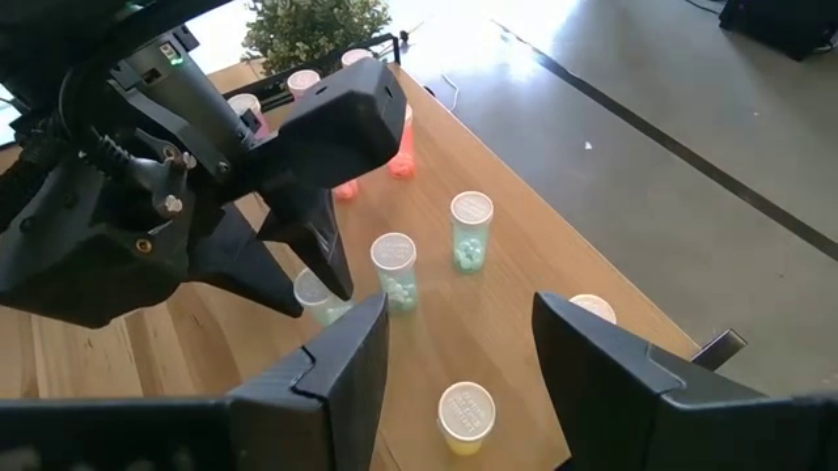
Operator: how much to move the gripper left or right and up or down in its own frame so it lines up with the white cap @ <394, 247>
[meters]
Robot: left by 0.03 m and down by 0.04 m
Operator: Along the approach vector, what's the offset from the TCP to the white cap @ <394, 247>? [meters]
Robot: ~0.14 m
